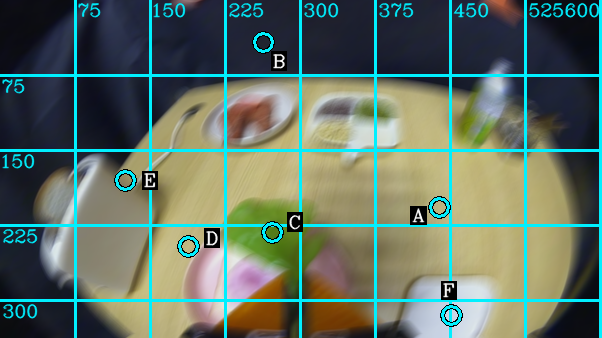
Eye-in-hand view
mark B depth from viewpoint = 59.0 centimetres.
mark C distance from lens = 14.7 centimetres.
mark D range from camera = 28.7 centimetres.
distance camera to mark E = 25.6 centimetres.
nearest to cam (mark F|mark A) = Mark F.
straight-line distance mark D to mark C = 22.8 centimetres.
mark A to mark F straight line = 17.8 centimetres.
